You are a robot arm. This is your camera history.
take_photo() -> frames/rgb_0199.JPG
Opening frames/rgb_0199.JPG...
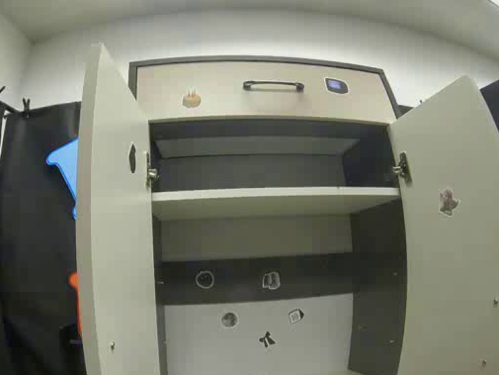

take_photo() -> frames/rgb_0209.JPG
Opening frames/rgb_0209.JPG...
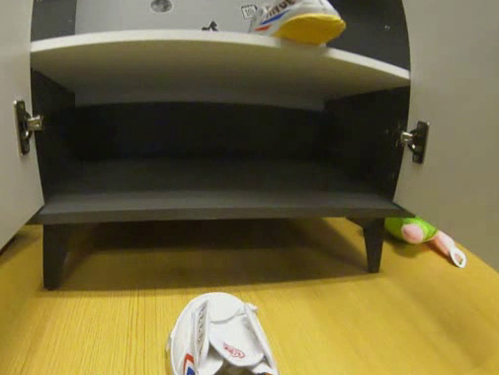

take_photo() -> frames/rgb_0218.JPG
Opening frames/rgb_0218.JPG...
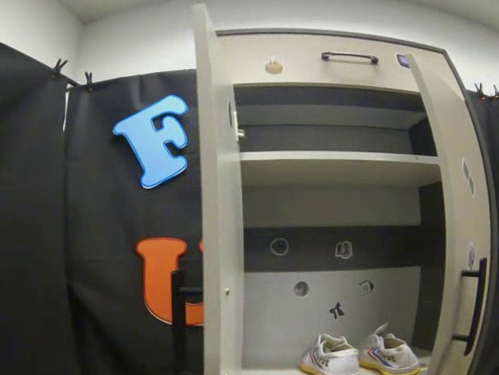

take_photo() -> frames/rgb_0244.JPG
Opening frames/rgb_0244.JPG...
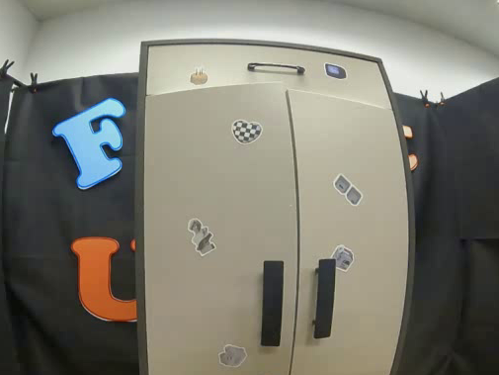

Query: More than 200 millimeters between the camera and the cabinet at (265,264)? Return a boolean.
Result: true
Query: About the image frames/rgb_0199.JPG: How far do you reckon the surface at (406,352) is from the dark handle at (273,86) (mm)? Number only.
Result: 578
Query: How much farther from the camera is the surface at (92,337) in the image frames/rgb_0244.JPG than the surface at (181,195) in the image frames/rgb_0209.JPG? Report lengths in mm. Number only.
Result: 457
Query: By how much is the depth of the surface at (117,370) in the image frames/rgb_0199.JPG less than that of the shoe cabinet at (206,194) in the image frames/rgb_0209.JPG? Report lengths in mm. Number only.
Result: 139
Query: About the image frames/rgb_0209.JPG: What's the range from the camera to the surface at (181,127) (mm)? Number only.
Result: 583
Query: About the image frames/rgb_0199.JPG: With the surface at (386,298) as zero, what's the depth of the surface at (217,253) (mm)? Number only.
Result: 121
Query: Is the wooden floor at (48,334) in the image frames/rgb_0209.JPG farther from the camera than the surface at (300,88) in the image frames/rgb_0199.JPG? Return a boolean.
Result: false
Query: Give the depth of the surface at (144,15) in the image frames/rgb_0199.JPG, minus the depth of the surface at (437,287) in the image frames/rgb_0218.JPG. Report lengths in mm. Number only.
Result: 932
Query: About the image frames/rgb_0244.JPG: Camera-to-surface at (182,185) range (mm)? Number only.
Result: 458
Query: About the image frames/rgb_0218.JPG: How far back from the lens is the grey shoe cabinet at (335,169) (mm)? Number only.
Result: 604
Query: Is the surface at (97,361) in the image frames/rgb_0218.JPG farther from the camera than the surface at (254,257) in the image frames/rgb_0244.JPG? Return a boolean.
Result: true
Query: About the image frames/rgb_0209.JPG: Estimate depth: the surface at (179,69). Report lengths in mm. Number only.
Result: 394
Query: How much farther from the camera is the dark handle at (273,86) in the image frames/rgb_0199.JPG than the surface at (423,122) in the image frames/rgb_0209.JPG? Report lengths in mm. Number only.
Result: 221
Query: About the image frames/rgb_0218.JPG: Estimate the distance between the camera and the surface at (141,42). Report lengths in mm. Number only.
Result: 1453
